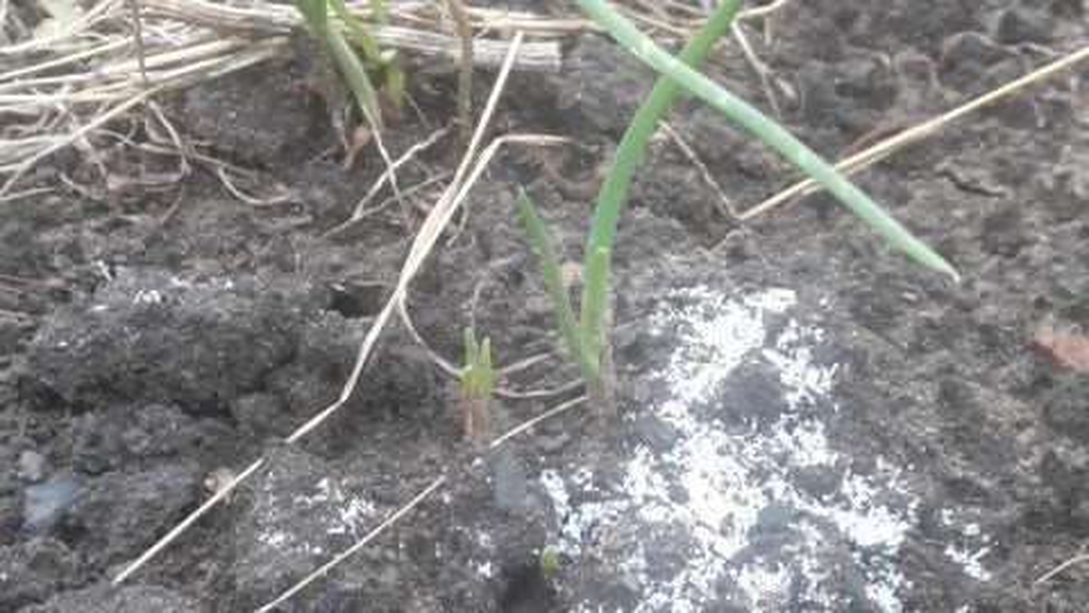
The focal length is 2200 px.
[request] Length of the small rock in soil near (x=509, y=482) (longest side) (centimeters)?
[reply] approximately 1.5 centimetres
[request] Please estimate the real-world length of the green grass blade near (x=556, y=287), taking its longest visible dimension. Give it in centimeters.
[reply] approximately 5.0 centimetres
